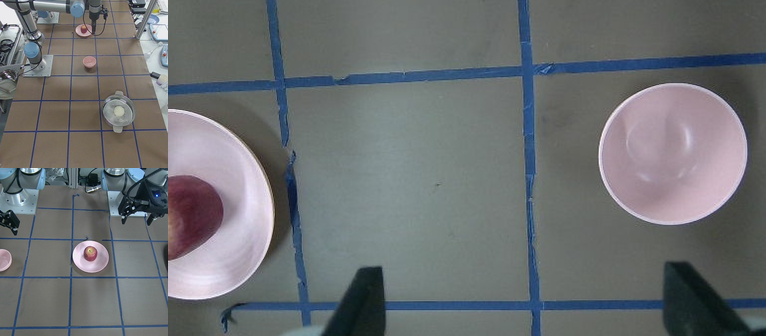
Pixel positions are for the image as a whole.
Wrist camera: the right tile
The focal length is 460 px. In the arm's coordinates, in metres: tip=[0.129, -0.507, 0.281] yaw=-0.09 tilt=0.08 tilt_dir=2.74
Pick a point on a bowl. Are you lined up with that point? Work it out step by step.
Bowl: at (672, 154)
Going straight down, the gripper lands at: (524, 146)
Gap right in the picture ≈ 0.136 m
Gap up in the picture ≈ -0.008 m
Picture right, in the arm's axes = (cos(yaw), sin(yaw)) = (cos(-0.09), sin(-0.09)) = (0.996, -0.090)
Picture up, in the arm's axes = (-sin(yaw), cos(yaw)) = (0.090, 0.996)
Move = gap right × picture right + gap up × picture up = 0.136 × (0.996, -0.090) + (-0.008) × (0.090, 0.996) = (0.135, -0.020) m
Goal = tip + move = (0.129, -0.507) + (0.135, -0.020) = (0.264, -0.527) m
Length of the move = √(0.135² + (-0.020)²) = 0.136 m
Lined up (within 0.02 m)? 0.136 ≥ 0.02, so no
